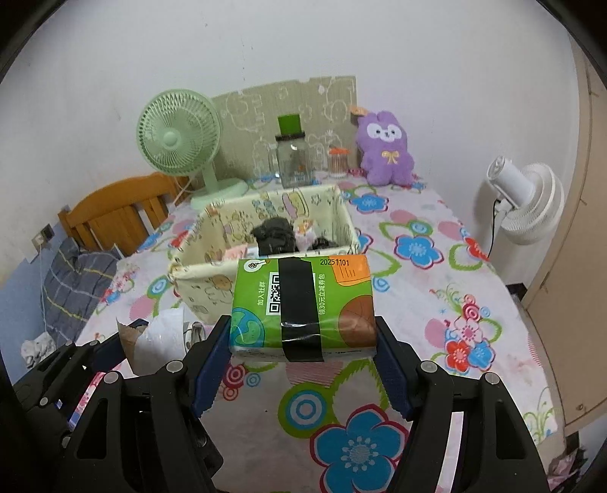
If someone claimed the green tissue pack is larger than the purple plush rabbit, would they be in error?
yes
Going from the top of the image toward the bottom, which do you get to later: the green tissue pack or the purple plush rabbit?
the green tissue pack
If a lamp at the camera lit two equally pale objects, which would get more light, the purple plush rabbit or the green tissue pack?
the green tissue pack
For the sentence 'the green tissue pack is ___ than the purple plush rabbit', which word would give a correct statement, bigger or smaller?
smaller
